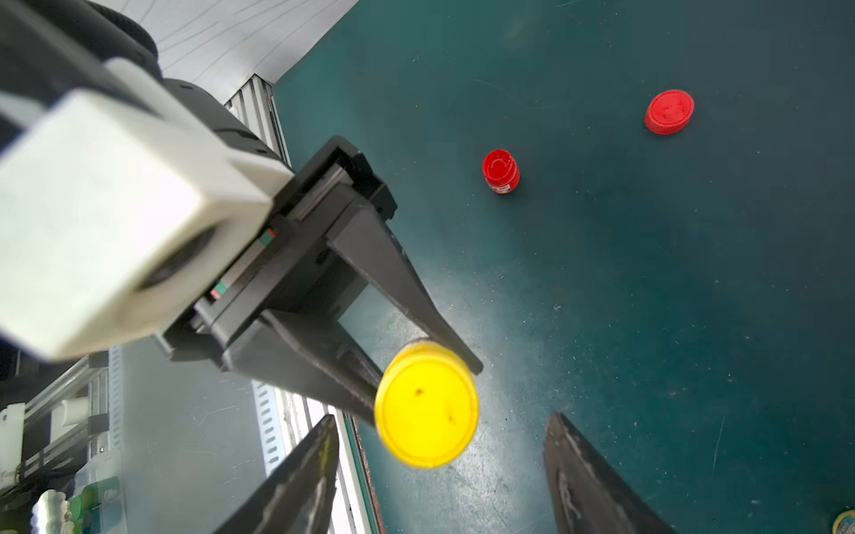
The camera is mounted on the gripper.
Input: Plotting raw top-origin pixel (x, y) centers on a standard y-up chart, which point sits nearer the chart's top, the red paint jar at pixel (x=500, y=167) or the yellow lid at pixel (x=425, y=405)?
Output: the yellow lid
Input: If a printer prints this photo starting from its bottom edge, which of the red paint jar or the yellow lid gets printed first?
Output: the yellow lid
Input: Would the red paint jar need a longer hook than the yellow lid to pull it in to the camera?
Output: yes
